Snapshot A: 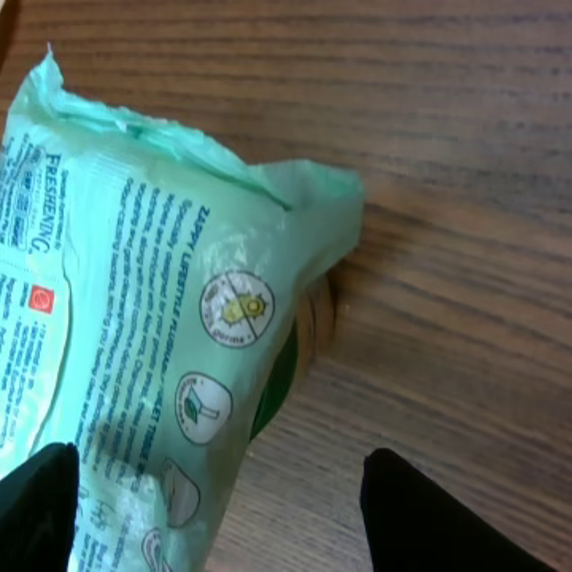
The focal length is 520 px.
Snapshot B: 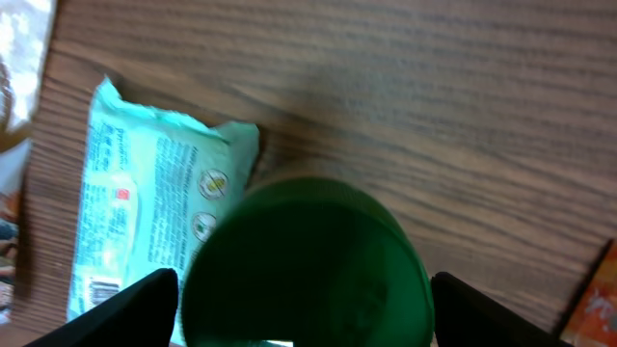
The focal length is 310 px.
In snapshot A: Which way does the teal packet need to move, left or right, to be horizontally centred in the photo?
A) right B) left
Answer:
A) right
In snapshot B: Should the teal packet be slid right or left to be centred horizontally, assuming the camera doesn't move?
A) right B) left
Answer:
A) right
